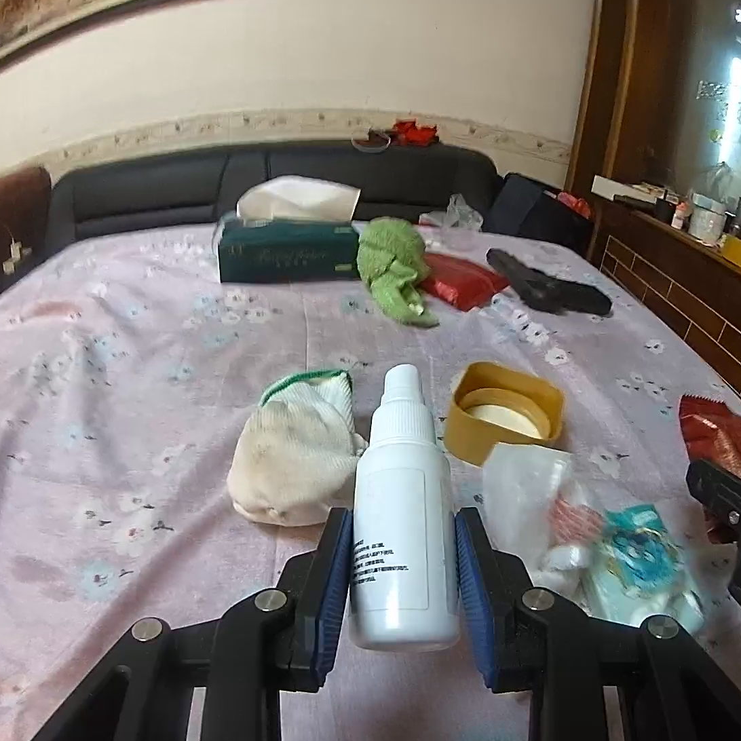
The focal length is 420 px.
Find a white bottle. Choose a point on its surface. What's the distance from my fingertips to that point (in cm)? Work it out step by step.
Where the fingertips would meet: at (404, 520), depth ≈ 13.1 cm
White bottle: at (405, 599), depth ≈ 8.9 cm
Forward = object depth - fingertip depth = 8.9 - 13.1 = -4.2 cm
Right of the fingertips ≈ 0.0 cm
Down from the fingertips ≈ 0.8 cm
Straight-line distance = sqrt(forward^2 + right^2 + down^2) = sqrt((-4.2)^2 + 0.0^2 + 0.8^2) = 4.3 cm
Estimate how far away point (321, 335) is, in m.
0.317
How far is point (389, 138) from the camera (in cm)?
125.5
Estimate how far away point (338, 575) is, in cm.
8.9
